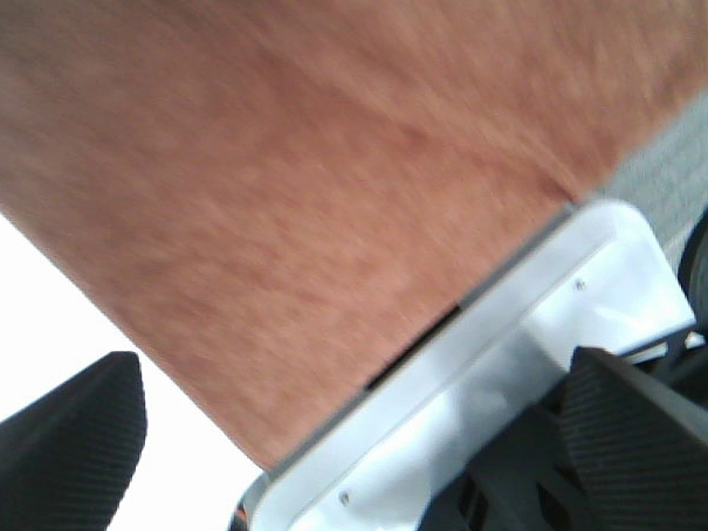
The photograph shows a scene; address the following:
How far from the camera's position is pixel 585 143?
286mm

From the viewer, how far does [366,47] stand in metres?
0.240

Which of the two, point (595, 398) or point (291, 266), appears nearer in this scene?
point (595, 398)

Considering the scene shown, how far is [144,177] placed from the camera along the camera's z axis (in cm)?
23.1

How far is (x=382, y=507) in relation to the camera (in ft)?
1.747

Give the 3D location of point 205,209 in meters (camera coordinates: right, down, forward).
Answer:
(-0.063, -0.023, 0.243)

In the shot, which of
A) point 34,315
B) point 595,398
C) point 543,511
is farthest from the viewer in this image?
point 543,511

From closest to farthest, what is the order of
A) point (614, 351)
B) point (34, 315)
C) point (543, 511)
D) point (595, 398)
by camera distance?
1. point (595, 398)
2. point (34, 315)
3. point (543, 511)
4. point (614, 351)

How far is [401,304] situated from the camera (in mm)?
285

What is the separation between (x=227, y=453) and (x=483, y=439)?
322 millimetres

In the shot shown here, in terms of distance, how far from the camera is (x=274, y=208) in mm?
251

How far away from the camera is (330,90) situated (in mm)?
242

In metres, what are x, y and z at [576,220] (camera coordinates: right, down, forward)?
(0.196, -0.040, 0.510)

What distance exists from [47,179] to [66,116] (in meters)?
0.025

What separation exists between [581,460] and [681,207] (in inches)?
59.37

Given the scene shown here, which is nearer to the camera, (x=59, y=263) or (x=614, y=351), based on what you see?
(x=59, y=263)

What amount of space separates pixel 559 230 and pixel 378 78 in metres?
0.320

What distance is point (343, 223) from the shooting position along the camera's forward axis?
0.263 m

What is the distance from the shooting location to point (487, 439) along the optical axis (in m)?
0.542

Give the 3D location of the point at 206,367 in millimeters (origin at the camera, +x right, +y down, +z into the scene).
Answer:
(-67, 46, 265)

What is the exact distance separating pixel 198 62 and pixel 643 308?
48.7 cm

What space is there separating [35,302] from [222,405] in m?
0.091

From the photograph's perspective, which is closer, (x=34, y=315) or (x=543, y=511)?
(x=34, y=315)
